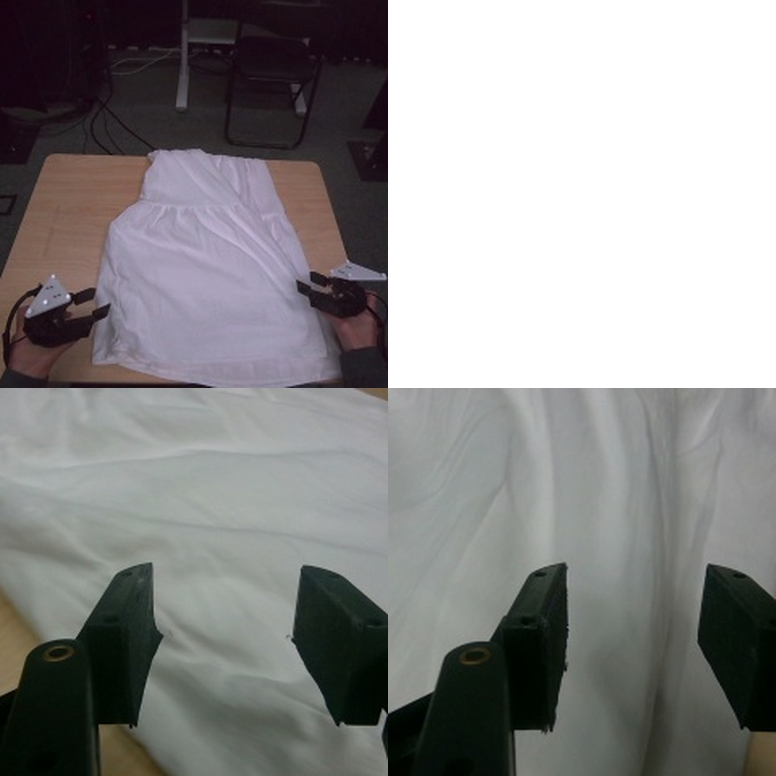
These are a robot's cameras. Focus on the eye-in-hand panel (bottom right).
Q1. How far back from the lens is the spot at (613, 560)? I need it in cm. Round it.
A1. About 17 centimetres from the camera.

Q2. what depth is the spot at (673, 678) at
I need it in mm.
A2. The depth is 138 millimetres.

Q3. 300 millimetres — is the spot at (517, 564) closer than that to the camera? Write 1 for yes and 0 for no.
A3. 1

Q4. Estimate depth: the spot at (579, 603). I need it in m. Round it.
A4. Depth: 0.16 metres.

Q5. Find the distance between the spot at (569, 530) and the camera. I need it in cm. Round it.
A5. It's 19 centimetres away.

